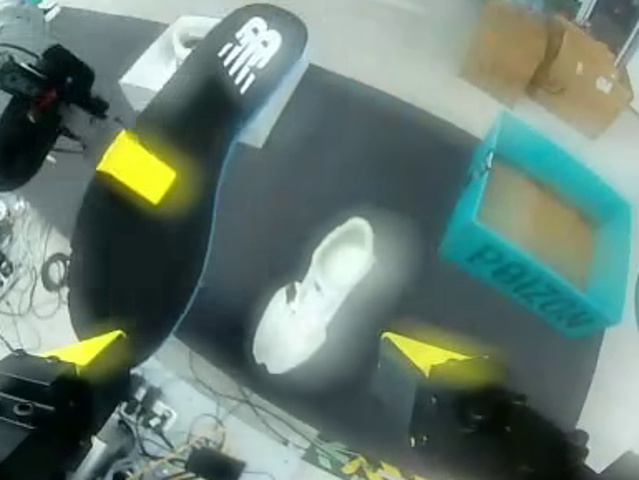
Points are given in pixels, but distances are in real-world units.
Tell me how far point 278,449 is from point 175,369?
48.9 cm

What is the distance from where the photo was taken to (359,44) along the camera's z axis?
194.3 centimetres

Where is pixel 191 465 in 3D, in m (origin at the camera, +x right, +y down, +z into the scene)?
(-0.416, 0.833, 1.018)

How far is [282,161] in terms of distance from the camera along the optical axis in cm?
71.9

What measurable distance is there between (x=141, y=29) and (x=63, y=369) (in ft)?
3.931

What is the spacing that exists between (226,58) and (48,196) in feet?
2.547

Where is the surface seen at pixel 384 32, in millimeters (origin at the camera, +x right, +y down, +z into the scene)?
(478, -1334, 1992)

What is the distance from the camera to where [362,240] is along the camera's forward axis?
0.566 m

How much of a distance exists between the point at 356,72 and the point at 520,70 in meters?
0.978

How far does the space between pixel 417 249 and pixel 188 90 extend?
1.859 ft

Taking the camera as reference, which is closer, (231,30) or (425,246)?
(231,30)

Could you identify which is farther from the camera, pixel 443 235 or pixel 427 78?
pixel 427 78

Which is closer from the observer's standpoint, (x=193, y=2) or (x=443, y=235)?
(x=443, y=235)

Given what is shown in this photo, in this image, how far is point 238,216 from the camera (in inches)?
26.49

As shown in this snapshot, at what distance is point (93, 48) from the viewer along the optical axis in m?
0.853

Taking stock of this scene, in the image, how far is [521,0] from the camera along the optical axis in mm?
1907

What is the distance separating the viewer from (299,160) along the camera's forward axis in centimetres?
72.2

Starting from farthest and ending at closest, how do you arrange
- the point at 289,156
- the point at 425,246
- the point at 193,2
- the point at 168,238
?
the point at 193,2 → the point at 289,156 → the point at 425,246 → the point at 168,238

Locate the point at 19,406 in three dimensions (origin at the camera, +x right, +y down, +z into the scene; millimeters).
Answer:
(-64, 40, 50)

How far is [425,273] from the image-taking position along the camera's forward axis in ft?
2.134

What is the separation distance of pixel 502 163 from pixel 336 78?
455 millimetres

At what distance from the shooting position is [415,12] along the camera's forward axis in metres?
2.086

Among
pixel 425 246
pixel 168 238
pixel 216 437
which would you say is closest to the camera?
pixel 168 238
